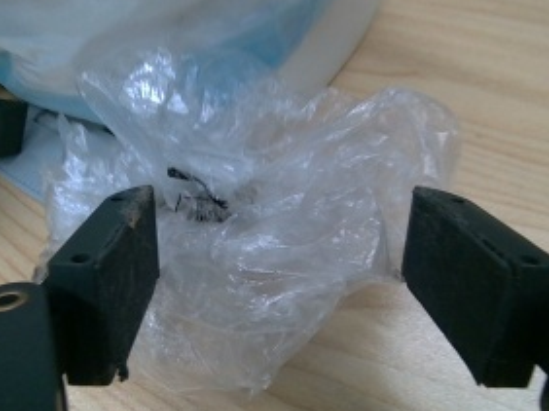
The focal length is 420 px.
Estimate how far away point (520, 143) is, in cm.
16.3
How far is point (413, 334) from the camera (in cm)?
13.0
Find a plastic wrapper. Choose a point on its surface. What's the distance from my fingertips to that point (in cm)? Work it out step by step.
Where the fingertips would meet: pixel (280, 227), depth ≈ 11.2 cm
Plastic wrapper: pixel (283, 170), depth ≈ 11.4 cm
Ahead = object depth − fingertip depth = 11.4 − 11.2 = 0.2 cm
Right of the fingertips ≈ 0.1 cm
Down from the fingertips ≈ -1.5 cm
Straight-line distance = √(ahead² + right² + down²) = √(0.2² + 0.1² + (-1.5)²) = 1.5 cm
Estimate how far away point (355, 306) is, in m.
0.137
